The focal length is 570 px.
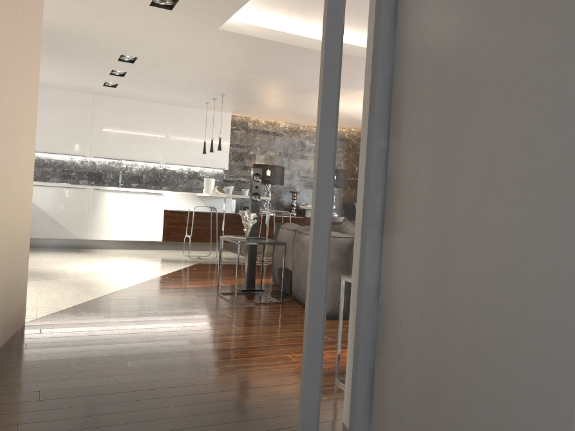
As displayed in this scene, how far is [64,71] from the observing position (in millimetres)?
8094

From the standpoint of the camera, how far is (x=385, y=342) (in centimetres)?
200

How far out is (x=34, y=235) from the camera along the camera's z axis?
918 cm

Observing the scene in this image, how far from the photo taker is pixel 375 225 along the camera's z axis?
2086 millimetres

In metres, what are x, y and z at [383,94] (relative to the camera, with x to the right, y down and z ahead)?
(0.36, -0.45, 2.08)

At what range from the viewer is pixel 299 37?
5.69 meters

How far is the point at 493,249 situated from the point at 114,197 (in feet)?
29.1

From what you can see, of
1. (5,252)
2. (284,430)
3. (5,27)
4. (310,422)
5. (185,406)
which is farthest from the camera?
(5,252)

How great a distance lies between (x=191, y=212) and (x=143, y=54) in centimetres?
380

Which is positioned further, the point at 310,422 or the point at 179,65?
the point at 179,65

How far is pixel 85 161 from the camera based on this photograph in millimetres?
10039

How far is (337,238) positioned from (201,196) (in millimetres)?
8206

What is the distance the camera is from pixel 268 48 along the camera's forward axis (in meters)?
5.89

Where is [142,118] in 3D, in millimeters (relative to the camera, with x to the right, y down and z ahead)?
(-2422, -1654, 10018)

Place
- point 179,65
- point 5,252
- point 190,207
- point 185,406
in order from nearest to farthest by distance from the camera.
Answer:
1. point 185,406
2. point 5,252
3. point 179,65
4. point 190,207

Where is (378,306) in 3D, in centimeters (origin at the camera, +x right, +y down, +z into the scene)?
(34, 34, 208)

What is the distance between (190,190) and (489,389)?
9.67 m

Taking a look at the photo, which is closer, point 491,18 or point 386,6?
point 491,18

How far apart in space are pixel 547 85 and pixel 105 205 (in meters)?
9.04

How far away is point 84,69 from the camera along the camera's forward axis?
25.7 ft

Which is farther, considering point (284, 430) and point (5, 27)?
point (5, 27)

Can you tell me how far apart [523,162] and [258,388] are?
200cm

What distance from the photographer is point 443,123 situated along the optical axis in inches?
64.7
